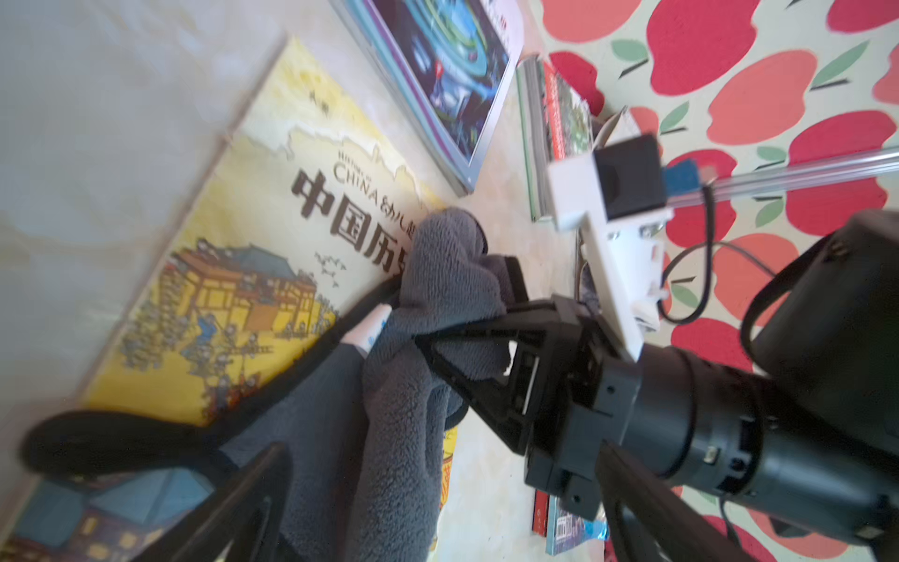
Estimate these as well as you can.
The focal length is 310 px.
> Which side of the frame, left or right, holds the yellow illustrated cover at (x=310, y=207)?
Left.
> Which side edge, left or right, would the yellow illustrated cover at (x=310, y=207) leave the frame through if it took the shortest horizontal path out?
Left.
